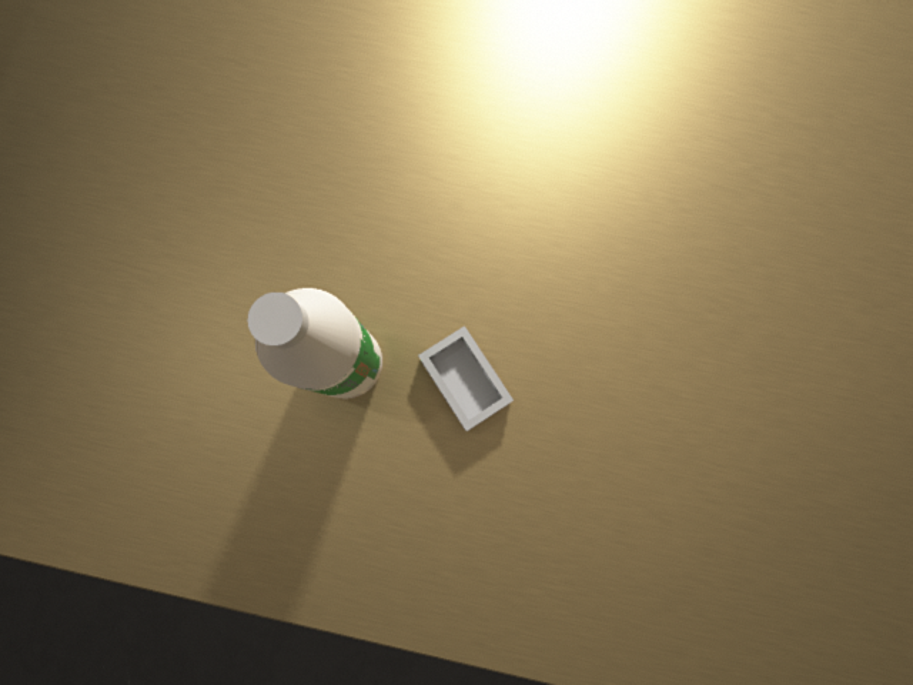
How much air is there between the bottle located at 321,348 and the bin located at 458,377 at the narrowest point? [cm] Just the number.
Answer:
3
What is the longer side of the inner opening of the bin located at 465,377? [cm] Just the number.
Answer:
6
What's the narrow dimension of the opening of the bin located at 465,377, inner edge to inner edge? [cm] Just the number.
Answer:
4
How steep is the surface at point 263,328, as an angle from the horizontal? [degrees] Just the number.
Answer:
0
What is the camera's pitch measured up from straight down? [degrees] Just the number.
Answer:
9
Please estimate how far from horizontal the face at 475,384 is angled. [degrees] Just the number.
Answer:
0
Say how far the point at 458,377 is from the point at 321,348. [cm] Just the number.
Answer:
17
